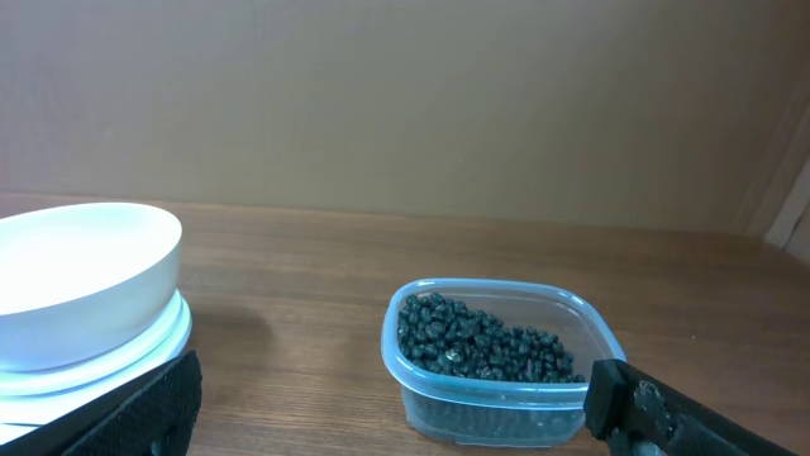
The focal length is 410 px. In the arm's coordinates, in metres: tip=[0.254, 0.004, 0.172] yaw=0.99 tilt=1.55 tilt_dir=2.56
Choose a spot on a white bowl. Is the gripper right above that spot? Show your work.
White bowl: pixel (89, 253)
Going straight down, the gripper lands: below the image
Gap right in the image: about -0.278 m
Gap up in the image: about 0.248 m
Image right, in the arm's axes = (cos(yaw), sin(yaw)) = (cos(0.99), sin(0.99)) = (0.549, 0.836)
Image up, in the arm's axes = (-sin(yaw), cos(yaw)) = (-0.836, 0.549)
Move = gap right * image right + gap up * image up = -0.278 * (0.549, 0.836) + 0.248 * (-0.836, 0.549) = (-0.360, -0.096) m
New position = tip + move = (0.254, 0.004) + (-0.360, -0.096) = (-0.106, -0.092) m
Distance to move = sqrt((-0.360)^2 + (-0.096)^2) = 0.373 m
Lined up (within 0.02 m)? 0.373 >= 0.02, so no
